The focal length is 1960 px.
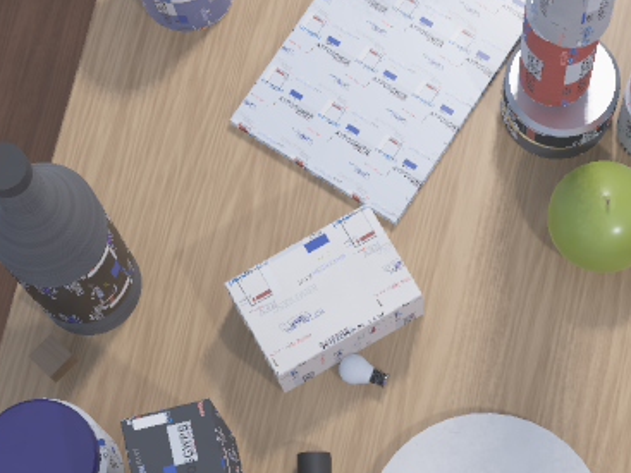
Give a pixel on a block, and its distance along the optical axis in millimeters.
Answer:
[52,358], 1434 millimeters

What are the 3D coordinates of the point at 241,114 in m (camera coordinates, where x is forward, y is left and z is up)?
(1.488, 0.056, 0.092)

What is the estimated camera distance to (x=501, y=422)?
4.622ft

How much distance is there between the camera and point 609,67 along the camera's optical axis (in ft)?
4.641

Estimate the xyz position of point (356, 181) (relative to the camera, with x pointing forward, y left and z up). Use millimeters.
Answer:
(1468, -31, 41)

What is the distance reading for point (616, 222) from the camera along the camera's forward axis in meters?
1.380

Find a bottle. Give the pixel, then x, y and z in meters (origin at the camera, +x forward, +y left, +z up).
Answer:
(57, 241), at (1.261, 0.164, -0.003)

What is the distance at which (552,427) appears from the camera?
1.419m

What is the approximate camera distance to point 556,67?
1.327 m

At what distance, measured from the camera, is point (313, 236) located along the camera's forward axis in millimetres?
1403

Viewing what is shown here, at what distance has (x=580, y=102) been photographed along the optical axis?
1409mm

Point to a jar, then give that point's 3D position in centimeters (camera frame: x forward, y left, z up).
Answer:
(50,468), at (133.5, 17.8, -15.6)

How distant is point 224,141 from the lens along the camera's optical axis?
1493 millimetres
